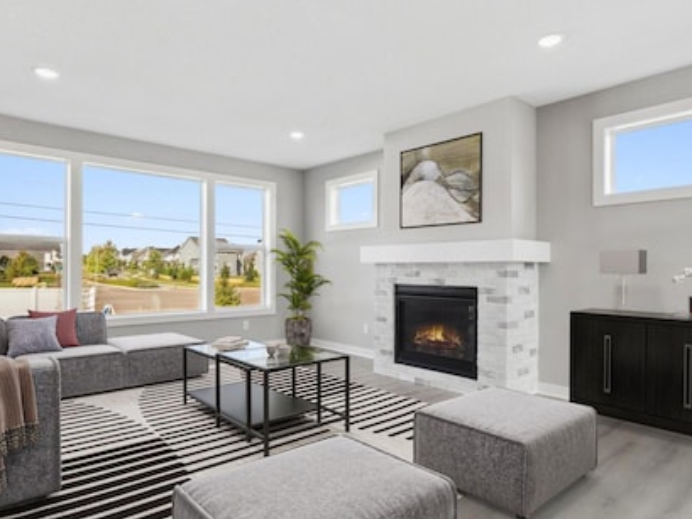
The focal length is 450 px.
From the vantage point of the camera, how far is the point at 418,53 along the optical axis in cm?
326

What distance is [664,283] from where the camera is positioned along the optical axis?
3556 mm

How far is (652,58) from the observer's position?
3.33 m

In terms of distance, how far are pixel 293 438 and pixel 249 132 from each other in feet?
11.4

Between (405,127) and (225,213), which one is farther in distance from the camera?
(225,213)

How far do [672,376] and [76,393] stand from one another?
15.6 ft

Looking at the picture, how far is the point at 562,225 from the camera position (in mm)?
4140

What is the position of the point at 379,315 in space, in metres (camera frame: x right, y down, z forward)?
(0.38, 0.64, 5.08)

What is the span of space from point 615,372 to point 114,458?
3.54 m

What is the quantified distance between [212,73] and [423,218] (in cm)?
239

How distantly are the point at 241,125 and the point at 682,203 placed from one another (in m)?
4.11

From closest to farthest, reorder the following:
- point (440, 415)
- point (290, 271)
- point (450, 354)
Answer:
point (440, 415) < point (450, 354) < point (290, 271)

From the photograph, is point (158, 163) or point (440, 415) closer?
point (440, 415)

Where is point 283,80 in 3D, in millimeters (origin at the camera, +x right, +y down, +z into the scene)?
(-515, -1472, 3754)

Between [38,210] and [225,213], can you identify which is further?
[225,213]

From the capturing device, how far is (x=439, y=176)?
14.9ft

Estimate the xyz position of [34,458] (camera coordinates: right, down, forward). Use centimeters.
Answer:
(-150, 96, 214)

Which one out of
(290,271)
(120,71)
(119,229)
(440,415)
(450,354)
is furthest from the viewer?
(290,271)

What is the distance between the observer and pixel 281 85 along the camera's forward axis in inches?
152

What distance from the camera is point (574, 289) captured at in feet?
13.3

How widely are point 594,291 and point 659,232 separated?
68cm

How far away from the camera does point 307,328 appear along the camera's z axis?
250 inches

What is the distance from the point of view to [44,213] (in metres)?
4.93
